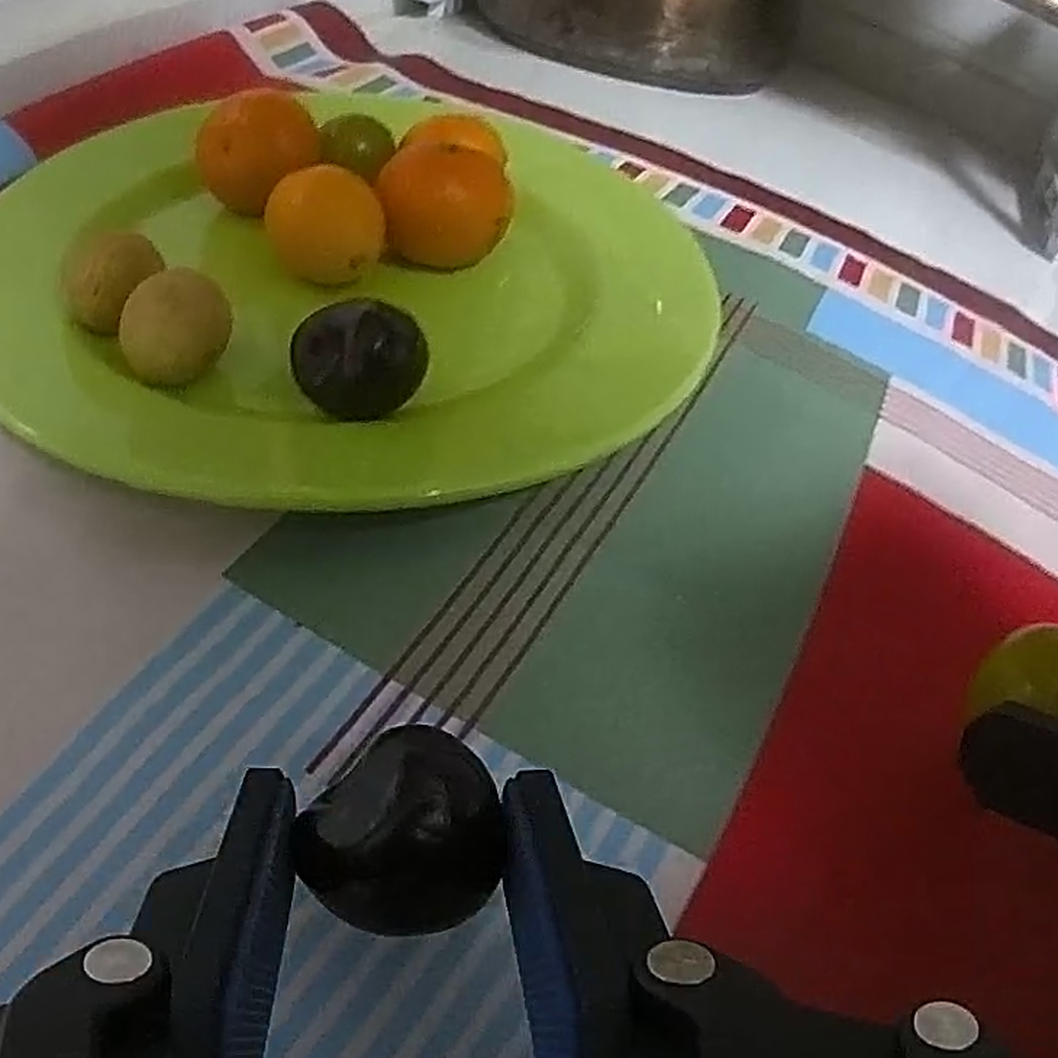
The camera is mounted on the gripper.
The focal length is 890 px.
How wide is the dark wrinkly fruit at pixel column 402, row 851, so I know how far to open the claw? (in centimetres) Leave out the unit. -> 2.8
Is the dark wrinkly fruit at pixel column 402, row 851 or the green plate at pixel column 554, row 399 the nearer one? -> dark wrinkly fruit
